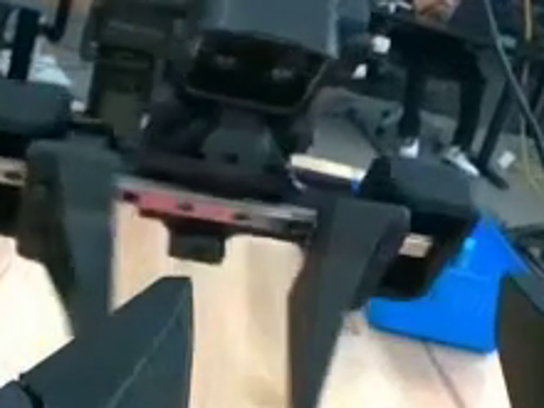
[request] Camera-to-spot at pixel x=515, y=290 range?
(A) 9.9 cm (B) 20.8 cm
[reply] (A) 9.9 cm
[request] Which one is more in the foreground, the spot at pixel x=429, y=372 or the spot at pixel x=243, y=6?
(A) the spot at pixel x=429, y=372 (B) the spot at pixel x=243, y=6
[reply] (B) the spot at pixel x=243, y=6
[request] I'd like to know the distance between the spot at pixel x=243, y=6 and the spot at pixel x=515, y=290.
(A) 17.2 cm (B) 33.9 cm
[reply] (A) 17.2 cm
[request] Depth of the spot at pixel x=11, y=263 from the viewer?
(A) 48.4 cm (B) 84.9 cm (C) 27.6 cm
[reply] (A) 48.4 cm
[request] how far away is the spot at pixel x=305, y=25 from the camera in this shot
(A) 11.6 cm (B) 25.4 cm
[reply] (B) 25.4 cm
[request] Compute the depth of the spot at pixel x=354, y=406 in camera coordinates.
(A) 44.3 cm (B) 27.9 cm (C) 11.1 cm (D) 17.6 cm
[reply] (A) 44.3 cm
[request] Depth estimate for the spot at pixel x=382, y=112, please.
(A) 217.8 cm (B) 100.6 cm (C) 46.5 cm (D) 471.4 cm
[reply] (D) 471.4 cm
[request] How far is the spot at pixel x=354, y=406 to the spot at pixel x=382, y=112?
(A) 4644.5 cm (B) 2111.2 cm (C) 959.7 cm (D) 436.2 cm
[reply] (D) 436.2 cm
